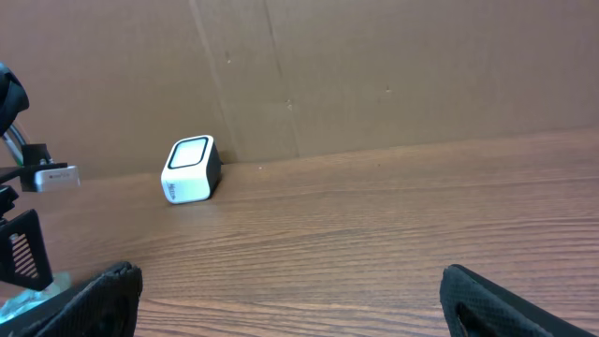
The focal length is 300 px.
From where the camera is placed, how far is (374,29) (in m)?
0.524

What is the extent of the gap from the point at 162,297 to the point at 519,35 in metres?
0.649

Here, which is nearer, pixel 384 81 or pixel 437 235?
pixel 437 235

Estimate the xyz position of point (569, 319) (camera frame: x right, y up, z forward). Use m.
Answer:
(0.223, -0.125, 0.247)

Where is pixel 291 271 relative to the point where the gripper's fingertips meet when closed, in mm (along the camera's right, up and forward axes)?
(-6, -88, 265)

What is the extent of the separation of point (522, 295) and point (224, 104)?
1.906 feet

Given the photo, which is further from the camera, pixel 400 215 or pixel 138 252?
pixel 138 252

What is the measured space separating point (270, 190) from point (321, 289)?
25.2cm

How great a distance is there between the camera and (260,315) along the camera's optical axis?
0.311 metres

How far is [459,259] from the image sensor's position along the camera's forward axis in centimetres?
32.4

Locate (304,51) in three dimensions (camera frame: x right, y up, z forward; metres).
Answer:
(0.015, 0.217, 0.565)

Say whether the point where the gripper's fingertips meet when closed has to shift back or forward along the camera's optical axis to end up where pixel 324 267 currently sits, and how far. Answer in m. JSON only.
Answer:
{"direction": "forward", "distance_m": 0.259}

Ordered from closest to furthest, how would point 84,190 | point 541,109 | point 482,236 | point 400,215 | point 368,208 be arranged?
point 482,236
point 400,215
point 368,208
point 541,109
point 84,190

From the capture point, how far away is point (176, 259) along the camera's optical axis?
1.389 ft

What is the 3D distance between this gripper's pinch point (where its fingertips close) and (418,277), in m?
0.266

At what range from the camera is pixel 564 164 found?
0.440m

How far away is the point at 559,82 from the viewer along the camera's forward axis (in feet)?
1.651

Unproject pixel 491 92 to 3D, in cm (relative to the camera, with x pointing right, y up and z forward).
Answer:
(34.4, 13.3, 53.1)

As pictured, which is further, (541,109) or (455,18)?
(541,109)

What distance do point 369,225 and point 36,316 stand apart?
380 millimetres

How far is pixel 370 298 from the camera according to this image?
0.305m

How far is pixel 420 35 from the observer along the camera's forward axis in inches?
20.20

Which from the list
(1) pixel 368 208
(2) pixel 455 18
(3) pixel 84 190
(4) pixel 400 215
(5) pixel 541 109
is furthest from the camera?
(3) pixel 84 190

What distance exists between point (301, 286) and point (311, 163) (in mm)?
319

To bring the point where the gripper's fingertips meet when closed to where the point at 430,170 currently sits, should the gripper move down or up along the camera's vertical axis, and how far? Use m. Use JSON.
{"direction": "up", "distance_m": 0.029}

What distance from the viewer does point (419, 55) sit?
52.8cm

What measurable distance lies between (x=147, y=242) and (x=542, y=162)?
24.54 inches
